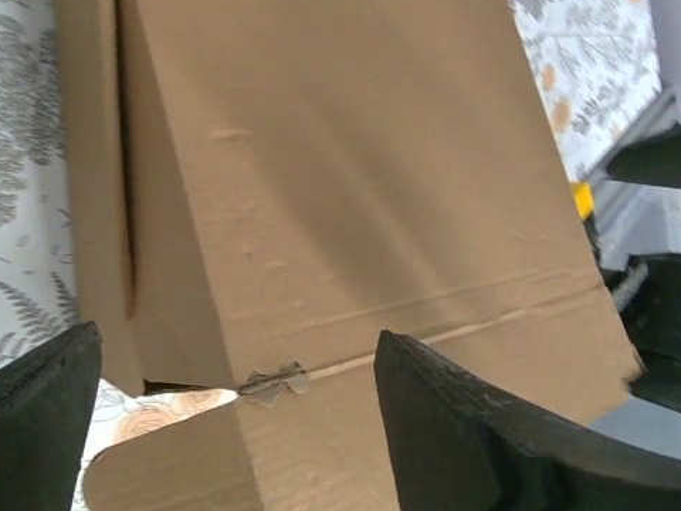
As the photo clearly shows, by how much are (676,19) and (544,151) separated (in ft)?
1.40

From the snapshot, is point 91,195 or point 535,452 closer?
point 535,452

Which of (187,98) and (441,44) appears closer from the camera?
(187,98)

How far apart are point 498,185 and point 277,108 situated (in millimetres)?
133

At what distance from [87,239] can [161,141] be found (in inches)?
2.89

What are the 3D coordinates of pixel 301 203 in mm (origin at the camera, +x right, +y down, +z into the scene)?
(-16, -19, 232)

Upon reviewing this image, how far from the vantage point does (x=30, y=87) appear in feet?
0.83

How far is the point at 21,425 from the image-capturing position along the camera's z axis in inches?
3.67

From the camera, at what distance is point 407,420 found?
0.413ft

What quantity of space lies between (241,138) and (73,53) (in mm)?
86

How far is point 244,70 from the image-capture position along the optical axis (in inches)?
9.19

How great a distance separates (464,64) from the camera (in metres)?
0.33

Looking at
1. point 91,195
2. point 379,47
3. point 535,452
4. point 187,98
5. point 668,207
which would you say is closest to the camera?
point 535,452

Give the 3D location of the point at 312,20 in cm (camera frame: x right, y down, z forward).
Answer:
(-1.3, -10.1, 26.7)

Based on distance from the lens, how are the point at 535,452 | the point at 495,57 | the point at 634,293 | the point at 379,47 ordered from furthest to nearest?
the point at 634,293 > the point at 495,57 > the point at 379,47 > the point at 535,452

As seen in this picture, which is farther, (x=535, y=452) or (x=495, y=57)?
(x=495, y=57)

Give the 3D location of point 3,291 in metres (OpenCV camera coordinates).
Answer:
(-0.150, 0.016, 0.253)

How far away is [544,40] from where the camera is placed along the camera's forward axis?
21.07 inches

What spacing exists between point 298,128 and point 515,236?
0.13 metres

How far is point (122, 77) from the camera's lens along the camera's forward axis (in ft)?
0.72

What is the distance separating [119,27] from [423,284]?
0.514 feet

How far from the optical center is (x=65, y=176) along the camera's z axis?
0.878 ft

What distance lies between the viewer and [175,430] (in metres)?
0.18
